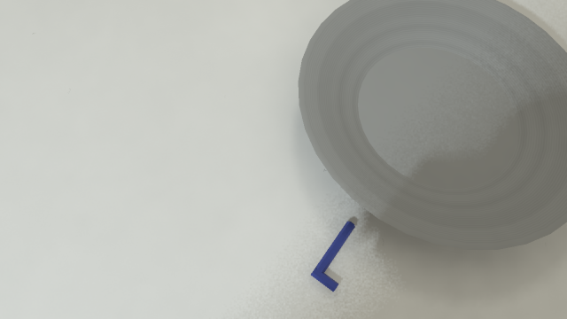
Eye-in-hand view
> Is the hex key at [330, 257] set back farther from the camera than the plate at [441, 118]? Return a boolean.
False
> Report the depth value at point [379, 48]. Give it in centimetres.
25.6cm from the camera.
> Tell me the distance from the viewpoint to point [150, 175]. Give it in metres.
Around 0.219m.
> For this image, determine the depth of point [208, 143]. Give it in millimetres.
Point [208, 143] sits about 229mm away.
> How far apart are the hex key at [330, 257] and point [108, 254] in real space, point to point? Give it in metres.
Estimated: 0.105m.
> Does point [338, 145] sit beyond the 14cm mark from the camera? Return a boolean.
True
